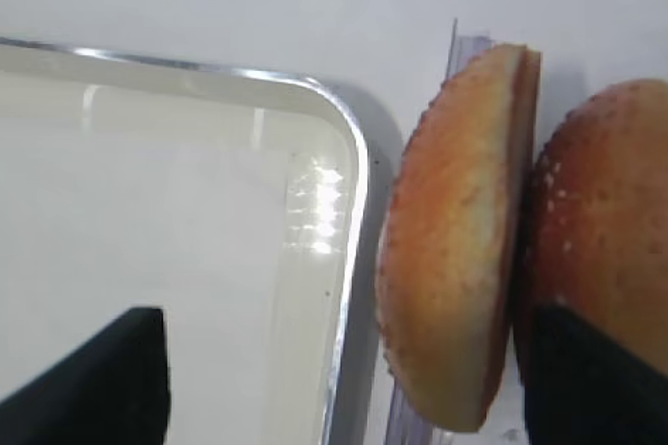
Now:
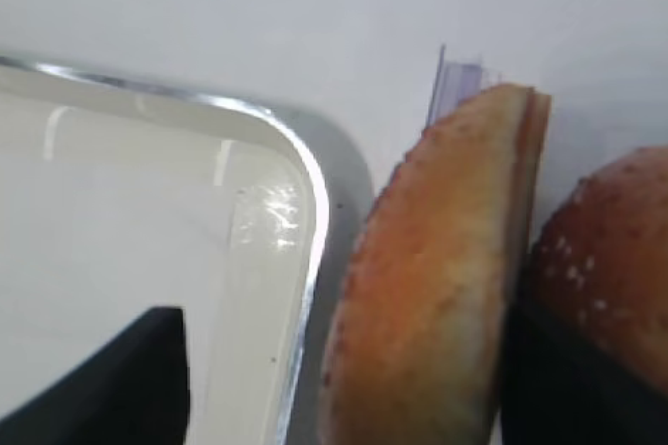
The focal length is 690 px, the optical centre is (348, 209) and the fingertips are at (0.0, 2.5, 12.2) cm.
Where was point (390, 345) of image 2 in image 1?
[428, 235]
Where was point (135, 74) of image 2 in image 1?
[181, 55]
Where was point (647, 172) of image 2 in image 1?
[603, 98]
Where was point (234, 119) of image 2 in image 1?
[286, 90]
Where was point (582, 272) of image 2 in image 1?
[552, 175]
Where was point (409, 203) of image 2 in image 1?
[435, 135]
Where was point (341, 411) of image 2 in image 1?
[394, 288]
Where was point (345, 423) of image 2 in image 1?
[398, 296]
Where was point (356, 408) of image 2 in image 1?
[406, 283]
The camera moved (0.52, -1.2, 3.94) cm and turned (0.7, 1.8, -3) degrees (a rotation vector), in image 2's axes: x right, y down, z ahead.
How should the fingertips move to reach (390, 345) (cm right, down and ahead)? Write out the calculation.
Match in image 1: (428, 235)
Lens distortion: small
Corrected for the turn = (428, 235) rotated by (-0.7, -1.8, 3) degrees = (404, 247)
Shift in y = 247 - 345 = -98 px
Pixels from centre = 247 - 209 = 38 px
Depth = (focal length * move down - pixels from centre * move ahead) / shift = (690 * (-1.2) - 38 * 3.94) / (-98) = (-828 - 149.72) / (-98) = -977.72 / (-98) = 10.0 cm
Right of the camera = (x - centre x) * depth / focal length = (390 - 348) * 10.0 / 690 = 0.6 cm
Down from the camera = (y - centre y) * depth / focal length = (345 - 209) * 10.0 / 690 = 2.0 cm
Offset = (right, down, depth) - fingertips = (0.6, 2.0, 10.0) - (0.0, 2.5, 12.2) = (0.6, -0.5, -2.2) cm
Between the fingers? maybe
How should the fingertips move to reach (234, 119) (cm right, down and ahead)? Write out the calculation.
Match in image 1: (286, 90)
Lens distortion: small
Corrected for the turn = (286, 90) rotated by (-0.7, -1.8, 3) degrees = (270, 95)
Shift in x = 270 - 234 = 36 px
Pixels from centre = 270 - 348 = -78 px
Depth = (focal length * move right - pixels from centre * move ahead) / shift = (690 * 0.52 - (-78) * 3.94) / 36 = (358.8 - (-307.32)) / 36 = 666.12 / 36 = 18.5 cm
Right of the camera = (x - centre x) * depth / focal length = (234 - 348) * 18.5 / 690 = -3.1 cm
Down from the camera = (y - centre y) * depth / focal length = (119 - 209) * 18.5 / 690 = -2.4 cm
Offset = (right, down, depth) - fingertips = (-3.1, -2.4, 18.5) - (0.0, 2.5, 12.2) = (-3.1, -4.9, 6.3) cm
Between the fingers? no
